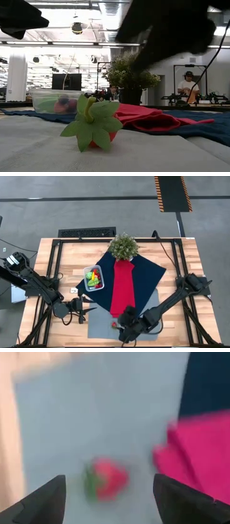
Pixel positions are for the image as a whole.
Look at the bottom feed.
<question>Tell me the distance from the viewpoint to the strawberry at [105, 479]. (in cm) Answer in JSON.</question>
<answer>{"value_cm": 17.9}</answer>
